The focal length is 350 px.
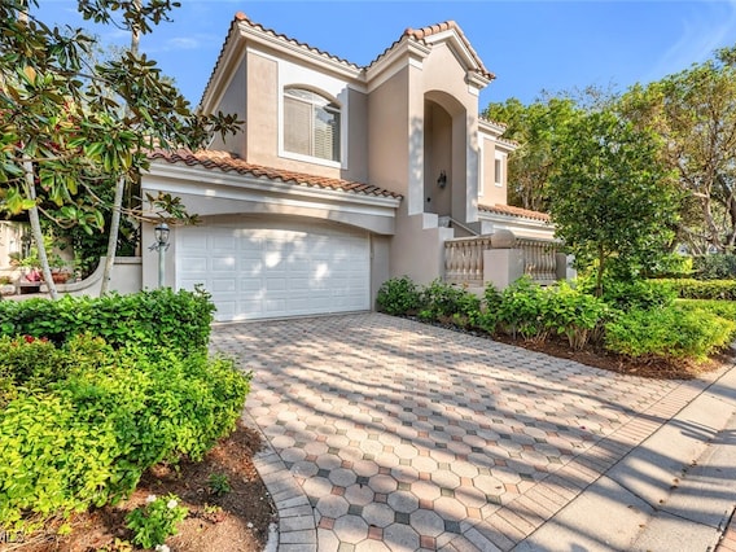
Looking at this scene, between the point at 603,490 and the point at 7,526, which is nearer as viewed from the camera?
the point at 7,526

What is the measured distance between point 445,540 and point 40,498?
2242 mm

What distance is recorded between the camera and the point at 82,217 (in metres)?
2.23

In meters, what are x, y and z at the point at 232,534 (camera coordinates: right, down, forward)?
(-0.81, 1.55, 2.04)

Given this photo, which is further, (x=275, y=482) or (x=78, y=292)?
(x=78, y=292)

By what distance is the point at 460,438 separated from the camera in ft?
11.2

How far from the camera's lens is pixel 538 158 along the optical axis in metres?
19.2

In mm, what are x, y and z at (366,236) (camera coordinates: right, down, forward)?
(-85, -1216, 10706)

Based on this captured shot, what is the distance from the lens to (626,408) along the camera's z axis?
14.2 feet

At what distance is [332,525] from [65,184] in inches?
105

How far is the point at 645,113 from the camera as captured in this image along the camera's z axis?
16484mm

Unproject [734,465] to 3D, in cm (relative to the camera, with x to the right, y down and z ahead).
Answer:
(318, 165, 321)

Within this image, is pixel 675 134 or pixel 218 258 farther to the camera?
pixel 675 134

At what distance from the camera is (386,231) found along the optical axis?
10450 millimetres

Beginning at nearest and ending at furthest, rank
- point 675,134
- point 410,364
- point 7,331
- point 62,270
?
1. point 7,331
2. point 410,364
3. point 62,270
4. point 675,134

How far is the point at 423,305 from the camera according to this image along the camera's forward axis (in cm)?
961

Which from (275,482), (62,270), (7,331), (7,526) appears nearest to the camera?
(7,526)

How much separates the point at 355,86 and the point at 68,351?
1079cm

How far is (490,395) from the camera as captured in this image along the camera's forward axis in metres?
4.47

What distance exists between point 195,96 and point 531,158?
55.0ft

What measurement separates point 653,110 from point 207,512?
21694 mm

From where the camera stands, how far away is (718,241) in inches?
747

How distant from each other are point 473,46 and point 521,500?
13.0 meters
